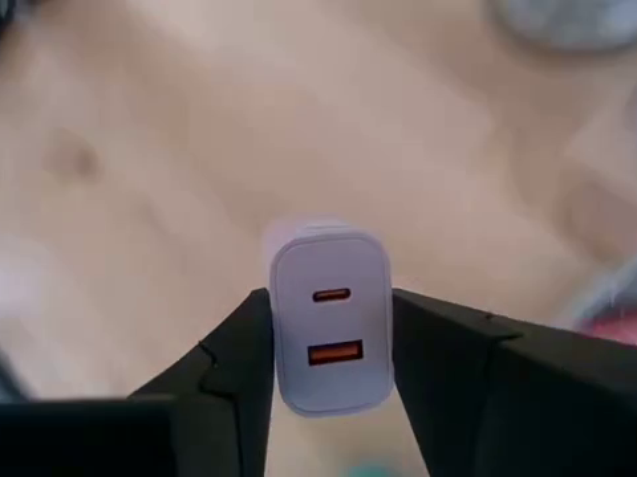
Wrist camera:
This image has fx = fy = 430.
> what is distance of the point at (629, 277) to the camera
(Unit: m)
That's 0.230 metres.
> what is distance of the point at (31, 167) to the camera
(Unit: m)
That's 0.437 metres.
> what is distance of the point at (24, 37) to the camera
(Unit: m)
That's 0.454 metres.
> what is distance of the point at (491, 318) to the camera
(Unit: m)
That's 0.076 metres.
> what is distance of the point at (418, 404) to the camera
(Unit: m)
That's 0.088 metres.
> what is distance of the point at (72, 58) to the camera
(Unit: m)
That's 0.433 metres.
